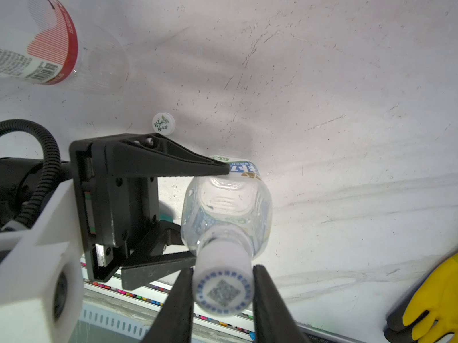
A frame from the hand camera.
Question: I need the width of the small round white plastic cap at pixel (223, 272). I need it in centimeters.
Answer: 2.6

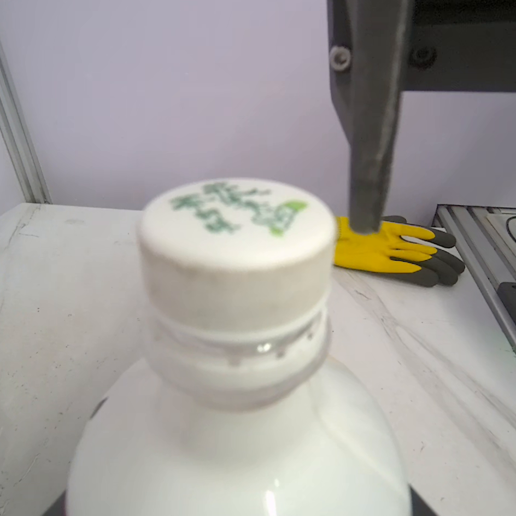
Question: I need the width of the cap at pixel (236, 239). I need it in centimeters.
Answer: 2.7

